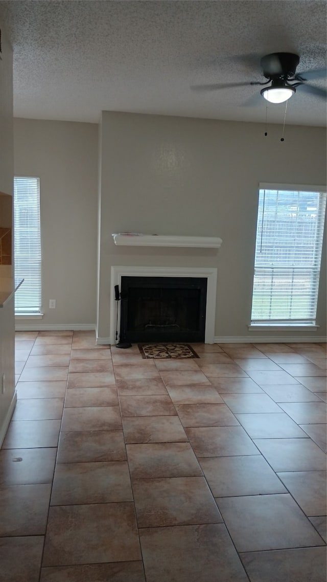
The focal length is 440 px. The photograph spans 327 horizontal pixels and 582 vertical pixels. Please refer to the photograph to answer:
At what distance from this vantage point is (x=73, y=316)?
18.5ft

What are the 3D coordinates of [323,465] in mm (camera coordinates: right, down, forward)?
(948, 1029, 2604)

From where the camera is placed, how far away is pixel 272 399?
359cm

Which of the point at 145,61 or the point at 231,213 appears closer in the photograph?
the point at 145,61

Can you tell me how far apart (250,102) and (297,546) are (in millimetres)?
3658

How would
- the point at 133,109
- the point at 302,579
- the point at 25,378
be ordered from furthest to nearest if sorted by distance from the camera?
1. the point at 133,109
2. the point at 25,378
3. the point at 302,579

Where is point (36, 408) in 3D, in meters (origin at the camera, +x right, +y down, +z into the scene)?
(-0.94, 0.86, 3.24)

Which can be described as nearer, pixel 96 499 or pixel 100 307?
pixel 96 499

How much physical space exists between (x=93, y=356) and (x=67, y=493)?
7.86 feet

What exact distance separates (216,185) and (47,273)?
2.32 meters

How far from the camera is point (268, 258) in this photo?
208 inches

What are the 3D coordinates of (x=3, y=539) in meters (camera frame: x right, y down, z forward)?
(-0.69, 1.07, 1.91)

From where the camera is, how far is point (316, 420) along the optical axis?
323 centimetres

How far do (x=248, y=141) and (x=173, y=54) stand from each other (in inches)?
83.7

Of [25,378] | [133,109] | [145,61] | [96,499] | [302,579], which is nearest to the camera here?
[302,579]

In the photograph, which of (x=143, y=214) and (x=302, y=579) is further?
(x=143, y=214)

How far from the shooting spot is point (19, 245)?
5387 mm

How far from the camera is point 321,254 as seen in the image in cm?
539

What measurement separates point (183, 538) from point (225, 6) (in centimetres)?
269

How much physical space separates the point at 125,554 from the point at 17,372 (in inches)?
95.9

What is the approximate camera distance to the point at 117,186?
15.8 ft

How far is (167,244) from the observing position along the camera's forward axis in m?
4.82

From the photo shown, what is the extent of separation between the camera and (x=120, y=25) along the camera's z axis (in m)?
2.64
